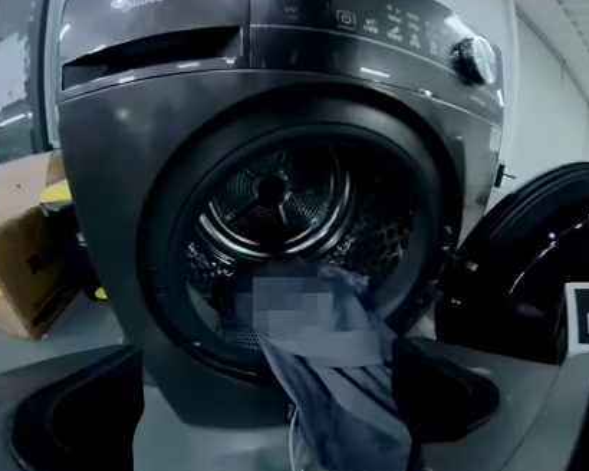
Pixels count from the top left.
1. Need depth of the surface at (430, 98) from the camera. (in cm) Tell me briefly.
The depth is 20.1 cm.
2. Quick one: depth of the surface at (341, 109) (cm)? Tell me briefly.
20.0 cm, roughly.
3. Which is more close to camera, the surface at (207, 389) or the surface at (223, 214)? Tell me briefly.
The surface at (207, 389), I think.
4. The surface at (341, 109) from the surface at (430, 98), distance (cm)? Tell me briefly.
Best guess: 10.6 cm.
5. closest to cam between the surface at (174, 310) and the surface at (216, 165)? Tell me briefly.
Should be the surface at (216, 165).
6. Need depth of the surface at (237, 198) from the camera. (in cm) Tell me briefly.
Depth: 68.4 cm.
